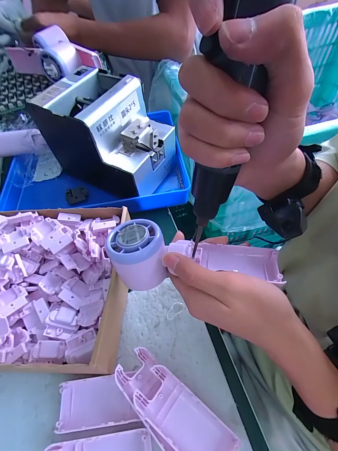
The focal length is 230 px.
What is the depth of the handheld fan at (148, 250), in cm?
23.3
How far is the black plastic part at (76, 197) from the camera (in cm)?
40.9
